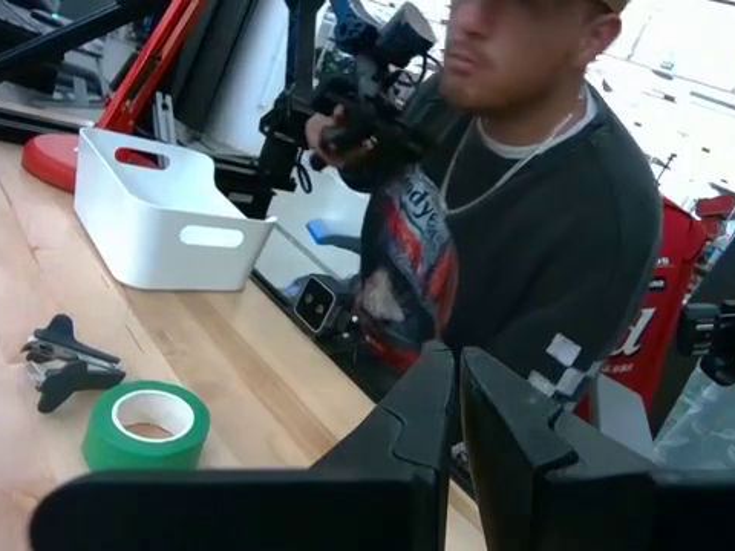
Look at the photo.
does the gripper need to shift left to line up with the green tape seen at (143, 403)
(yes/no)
yes
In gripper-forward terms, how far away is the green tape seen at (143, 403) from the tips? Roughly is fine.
6 inches along the approach axis.
